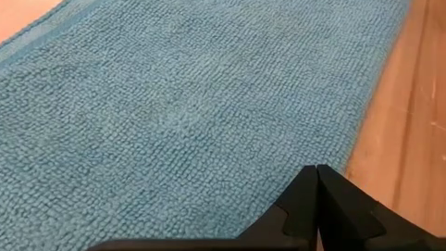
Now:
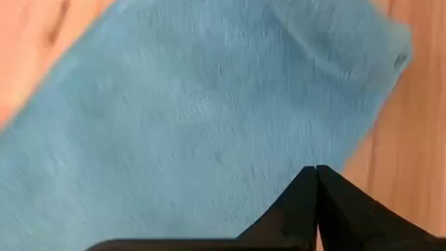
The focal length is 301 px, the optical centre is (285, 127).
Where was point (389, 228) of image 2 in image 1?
on the gripper
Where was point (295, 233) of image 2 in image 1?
on the gripper
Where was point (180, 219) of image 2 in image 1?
out of view
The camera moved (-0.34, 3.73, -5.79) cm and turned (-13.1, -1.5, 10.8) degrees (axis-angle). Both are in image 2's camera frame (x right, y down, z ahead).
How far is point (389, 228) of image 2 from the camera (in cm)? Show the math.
In image 1: it moves with the camera, so can't triangulate
Depth ≈ 6.1 cm
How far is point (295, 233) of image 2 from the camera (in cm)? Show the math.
In image 1: it moves with the camera, so can't triangulate
Depth ≈ 5.9 cm
